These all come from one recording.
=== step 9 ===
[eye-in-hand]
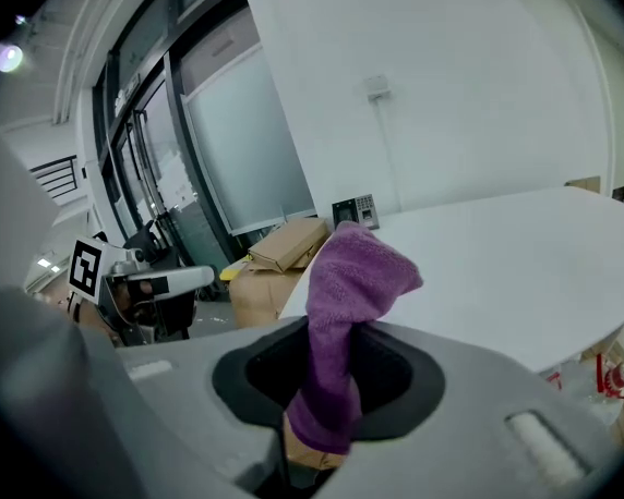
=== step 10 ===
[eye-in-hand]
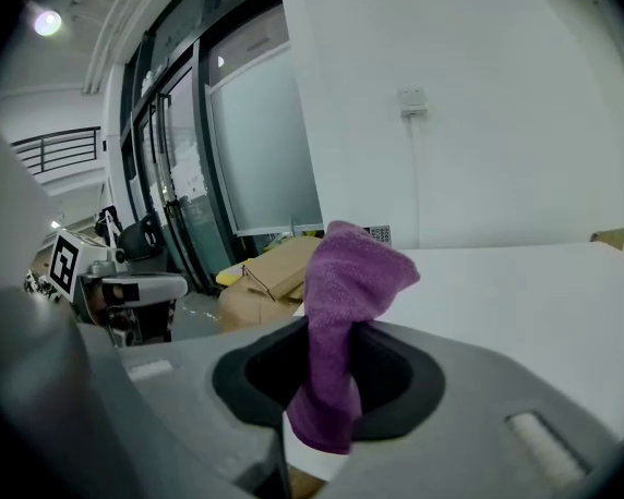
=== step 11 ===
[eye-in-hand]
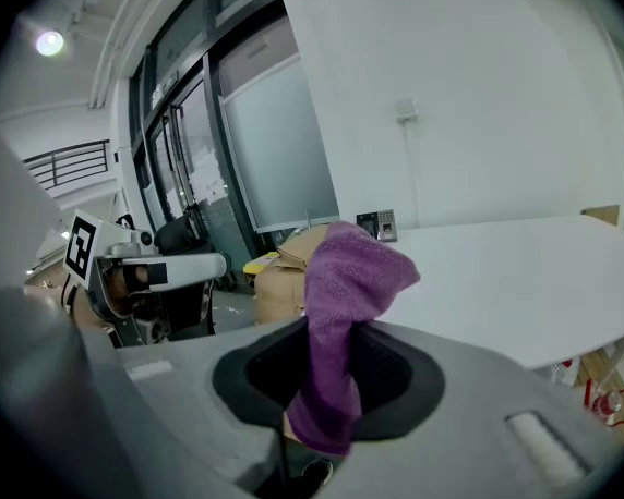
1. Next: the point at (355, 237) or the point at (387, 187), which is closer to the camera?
the point at (355, 237)
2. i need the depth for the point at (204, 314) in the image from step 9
about 1769 millimeters
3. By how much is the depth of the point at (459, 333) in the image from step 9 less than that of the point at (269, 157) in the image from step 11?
1002 millimeters
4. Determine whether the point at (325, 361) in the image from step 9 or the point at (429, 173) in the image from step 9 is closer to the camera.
the point at (325, 361) in the image from step 9
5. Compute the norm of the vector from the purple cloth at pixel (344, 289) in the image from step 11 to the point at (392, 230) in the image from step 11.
about 560 millimeters
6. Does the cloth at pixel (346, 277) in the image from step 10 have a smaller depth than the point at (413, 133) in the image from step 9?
yes
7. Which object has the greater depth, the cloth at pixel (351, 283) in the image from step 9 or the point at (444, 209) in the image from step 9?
the point at (444, 209) in the image from step 9
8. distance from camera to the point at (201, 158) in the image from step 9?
about 1106 millimeters
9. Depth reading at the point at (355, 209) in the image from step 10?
about 577 millimeters
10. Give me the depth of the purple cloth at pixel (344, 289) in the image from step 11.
about 95 millimeters
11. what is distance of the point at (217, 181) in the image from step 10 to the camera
about 1154 millimeters
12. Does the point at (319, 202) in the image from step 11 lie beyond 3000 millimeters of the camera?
no
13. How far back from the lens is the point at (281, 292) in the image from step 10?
about 449 millimeters
